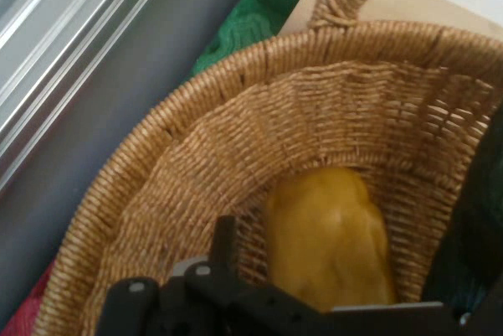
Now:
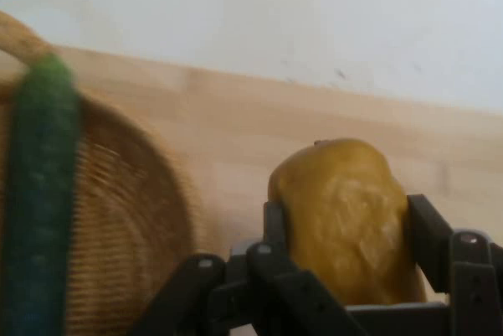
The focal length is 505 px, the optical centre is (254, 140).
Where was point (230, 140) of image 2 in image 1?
out of view
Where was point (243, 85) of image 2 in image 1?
out of view
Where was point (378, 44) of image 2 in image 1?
out of view
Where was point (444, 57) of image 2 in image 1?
out of view
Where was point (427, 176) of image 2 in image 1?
out of view
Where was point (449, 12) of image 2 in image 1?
out of view
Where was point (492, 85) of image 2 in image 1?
out of view
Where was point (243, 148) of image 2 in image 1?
out of view
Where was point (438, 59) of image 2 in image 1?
out of view
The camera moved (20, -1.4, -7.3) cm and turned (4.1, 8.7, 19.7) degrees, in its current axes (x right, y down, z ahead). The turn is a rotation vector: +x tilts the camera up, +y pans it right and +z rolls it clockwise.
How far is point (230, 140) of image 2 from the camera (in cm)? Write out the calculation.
Match in image 1: out of view, so can't triangulate
Estimated depth ≈ 39.2 cm
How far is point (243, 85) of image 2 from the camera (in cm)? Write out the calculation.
Match in image 1: out of view, so can't triangulate
Estimated depth ≈ 41.1 cm
